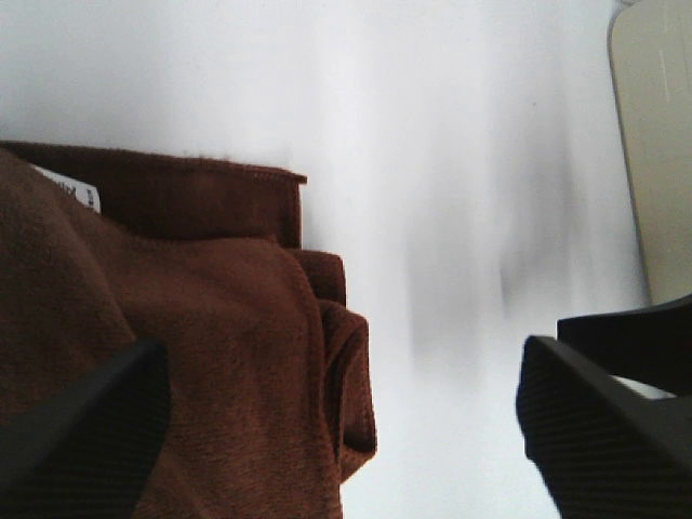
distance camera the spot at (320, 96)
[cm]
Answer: approx. 25 centimeters
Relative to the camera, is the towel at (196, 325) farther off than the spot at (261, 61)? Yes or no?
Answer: no
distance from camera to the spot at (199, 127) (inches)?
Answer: approx. 9 inches
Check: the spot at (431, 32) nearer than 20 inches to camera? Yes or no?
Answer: yes
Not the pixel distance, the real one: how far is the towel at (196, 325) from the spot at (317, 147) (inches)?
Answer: approx. 5 inches
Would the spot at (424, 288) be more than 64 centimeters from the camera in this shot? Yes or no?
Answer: no
